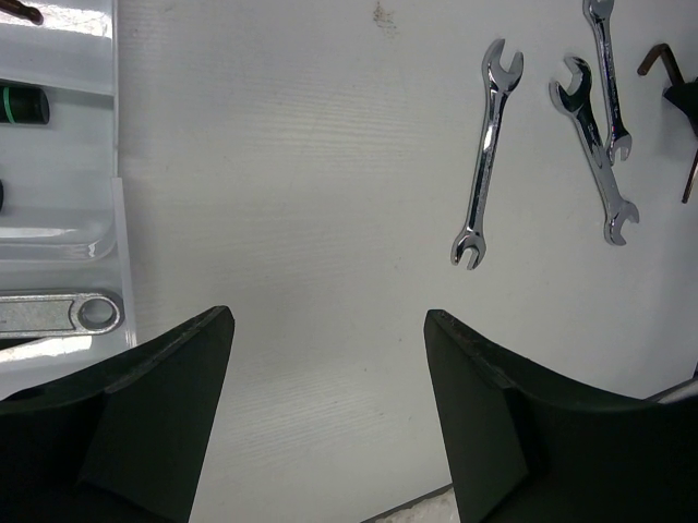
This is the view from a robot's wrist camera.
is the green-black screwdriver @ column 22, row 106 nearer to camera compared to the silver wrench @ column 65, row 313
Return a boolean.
true
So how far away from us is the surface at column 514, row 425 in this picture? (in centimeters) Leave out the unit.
7.5
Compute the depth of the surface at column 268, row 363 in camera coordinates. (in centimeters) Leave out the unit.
31.3
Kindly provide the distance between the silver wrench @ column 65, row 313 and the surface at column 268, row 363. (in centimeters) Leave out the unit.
13.4
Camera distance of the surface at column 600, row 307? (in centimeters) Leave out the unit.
49.2
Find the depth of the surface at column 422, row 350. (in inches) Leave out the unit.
15.0
